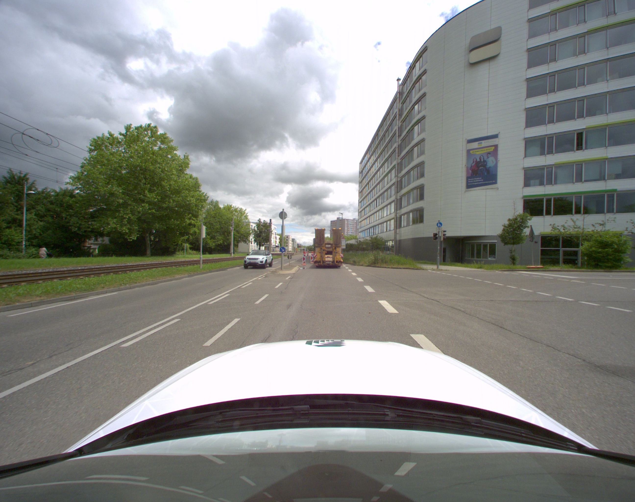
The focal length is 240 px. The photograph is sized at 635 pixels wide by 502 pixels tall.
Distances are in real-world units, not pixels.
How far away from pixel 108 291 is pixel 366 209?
6520cm

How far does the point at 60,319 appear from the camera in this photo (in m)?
5.35

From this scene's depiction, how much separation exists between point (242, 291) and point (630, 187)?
118 ft

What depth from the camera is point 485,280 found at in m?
11.5

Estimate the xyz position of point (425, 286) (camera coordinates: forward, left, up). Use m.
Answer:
(10.04, -4.37, -1.54)

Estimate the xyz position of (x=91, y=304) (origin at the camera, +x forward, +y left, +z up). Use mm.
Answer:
(6921, 6697, -1567)

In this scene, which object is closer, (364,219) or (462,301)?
(462,301)

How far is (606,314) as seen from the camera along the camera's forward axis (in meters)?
5.66

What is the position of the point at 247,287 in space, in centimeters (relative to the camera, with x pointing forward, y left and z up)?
(1003, 314, -156)

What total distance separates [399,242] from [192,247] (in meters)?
52.1

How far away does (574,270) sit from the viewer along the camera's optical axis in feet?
50.3

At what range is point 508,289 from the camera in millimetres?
9256

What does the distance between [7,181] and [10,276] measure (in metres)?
21.3

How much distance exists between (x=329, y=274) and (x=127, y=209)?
27285 millimetres

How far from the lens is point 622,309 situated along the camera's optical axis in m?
6.02

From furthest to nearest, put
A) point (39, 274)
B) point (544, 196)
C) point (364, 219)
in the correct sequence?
point (364, 219) → point (544, 196) → point (39, 274)

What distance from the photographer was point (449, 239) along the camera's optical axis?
32753 mm

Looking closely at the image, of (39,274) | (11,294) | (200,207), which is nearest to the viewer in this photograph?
(11,294)

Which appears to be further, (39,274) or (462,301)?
(39,274)

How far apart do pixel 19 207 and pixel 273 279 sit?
33.4m

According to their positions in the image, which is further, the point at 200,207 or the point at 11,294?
the point at 200,207

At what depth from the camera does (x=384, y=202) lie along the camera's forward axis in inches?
2046

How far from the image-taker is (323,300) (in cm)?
724
